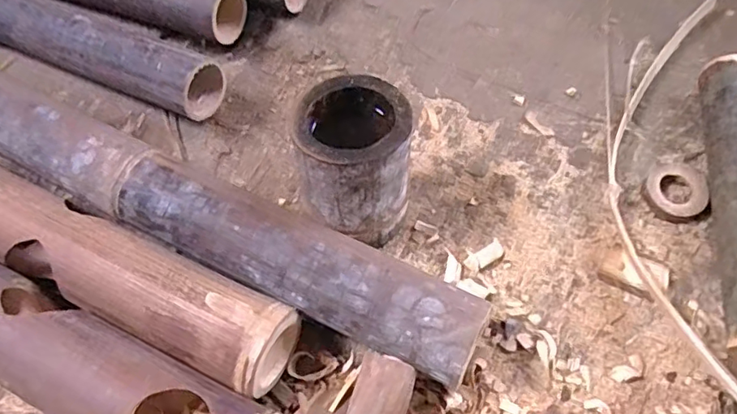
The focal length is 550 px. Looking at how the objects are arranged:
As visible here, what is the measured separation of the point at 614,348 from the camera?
47.3 centimetres

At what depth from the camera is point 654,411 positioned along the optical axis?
1.470 ft

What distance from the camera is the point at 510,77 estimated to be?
627 mm

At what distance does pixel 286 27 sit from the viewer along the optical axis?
0.682 m

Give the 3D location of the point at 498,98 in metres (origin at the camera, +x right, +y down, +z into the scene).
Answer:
(0.147, -0.122, 0.615)

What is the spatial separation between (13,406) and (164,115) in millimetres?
322

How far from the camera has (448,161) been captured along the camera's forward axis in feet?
1.902

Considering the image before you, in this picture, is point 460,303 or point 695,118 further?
point 695,118

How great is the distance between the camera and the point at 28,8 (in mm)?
638

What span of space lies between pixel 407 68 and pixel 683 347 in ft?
1.314

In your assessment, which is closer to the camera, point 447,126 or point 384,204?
point 384,204

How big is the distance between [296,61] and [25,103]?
0.291 m

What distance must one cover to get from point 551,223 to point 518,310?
99 mm

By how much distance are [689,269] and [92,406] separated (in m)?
0.519

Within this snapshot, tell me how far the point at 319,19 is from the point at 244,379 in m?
0.458

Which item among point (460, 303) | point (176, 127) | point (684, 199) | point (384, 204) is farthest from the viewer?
point (176, 127)

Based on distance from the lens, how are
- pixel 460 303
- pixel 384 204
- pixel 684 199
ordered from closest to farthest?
pixel 460 303, pixel 384 204, pixel 684 199

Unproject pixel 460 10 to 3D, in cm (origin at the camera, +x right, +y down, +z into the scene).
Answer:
(11.4, -24.3, 67.7)

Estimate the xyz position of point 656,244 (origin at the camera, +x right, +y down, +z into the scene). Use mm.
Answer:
(273, 36, 519)

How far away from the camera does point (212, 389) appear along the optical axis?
412 mm

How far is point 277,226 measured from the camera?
0.454 meters

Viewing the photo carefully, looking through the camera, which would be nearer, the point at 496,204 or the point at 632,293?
the point at 632,293

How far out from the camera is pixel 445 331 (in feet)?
1.345
